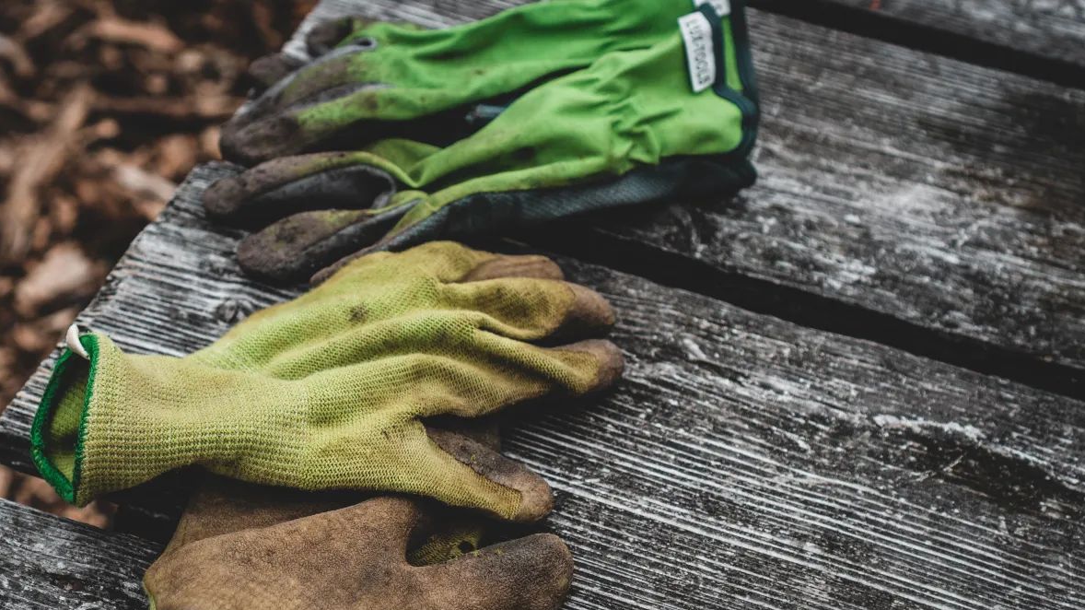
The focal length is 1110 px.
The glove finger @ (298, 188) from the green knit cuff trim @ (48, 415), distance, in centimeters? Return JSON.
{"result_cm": 17.0}

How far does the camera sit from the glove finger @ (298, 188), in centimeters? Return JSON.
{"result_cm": 49.3}

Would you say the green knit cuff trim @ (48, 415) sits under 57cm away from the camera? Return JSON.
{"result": true}

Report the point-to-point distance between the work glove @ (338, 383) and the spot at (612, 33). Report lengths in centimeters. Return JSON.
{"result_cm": 25.9}

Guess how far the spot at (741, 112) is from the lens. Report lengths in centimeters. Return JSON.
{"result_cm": 51.9}

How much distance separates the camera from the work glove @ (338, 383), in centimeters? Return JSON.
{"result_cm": 40.1}

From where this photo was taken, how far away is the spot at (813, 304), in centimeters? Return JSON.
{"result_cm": 49.9}

